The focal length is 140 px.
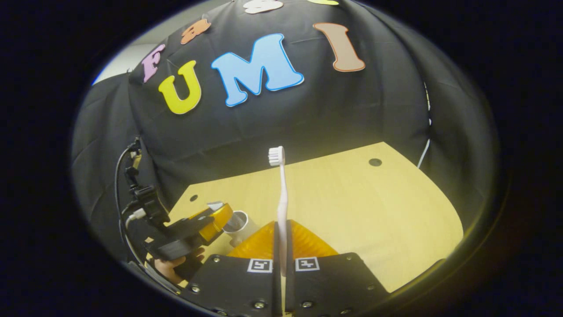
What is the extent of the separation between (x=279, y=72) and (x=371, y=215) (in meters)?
0.615

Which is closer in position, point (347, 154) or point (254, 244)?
point (254, 244)

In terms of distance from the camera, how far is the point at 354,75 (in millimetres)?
405

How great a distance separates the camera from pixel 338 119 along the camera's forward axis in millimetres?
531

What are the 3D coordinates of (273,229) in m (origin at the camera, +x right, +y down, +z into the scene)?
(-0.008, 0.071, 0.121)

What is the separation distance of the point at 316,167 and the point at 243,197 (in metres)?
0.300

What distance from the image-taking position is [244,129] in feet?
2.055

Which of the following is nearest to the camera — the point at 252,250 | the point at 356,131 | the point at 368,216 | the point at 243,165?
the point at 252,250

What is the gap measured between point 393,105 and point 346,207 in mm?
531

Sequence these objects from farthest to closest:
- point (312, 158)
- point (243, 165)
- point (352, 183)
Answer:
point (243, 165) → point (312, 158) → point (352, 183)

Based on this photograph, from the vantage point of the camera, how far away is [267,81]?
18.95 inches

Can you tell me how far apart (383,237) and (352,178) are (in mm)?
247

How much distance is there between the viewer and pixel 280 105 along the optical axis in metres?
0.536

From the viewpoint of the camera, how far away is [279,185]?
1.610ft

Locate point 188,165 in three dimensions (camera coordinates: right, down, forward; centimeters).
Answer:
(-57.4, 1.6, 73.6)

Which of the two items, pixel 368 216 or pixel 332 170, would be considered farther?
pixel 332 170

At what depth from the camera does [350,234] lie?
0.807 feet

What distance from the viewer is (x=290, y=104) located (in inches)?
20.67

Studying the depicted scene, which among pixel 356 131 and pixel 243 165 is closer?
pixel 356 131

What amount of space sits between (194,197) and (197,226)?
491 mm

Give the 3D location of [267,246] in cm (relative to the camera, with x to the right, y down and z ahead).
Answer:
(-1.1, 7.3, 9.0)

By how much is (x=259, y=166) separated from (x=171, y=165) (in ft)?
2.036

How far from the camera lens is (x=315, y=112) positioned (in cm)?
53.0
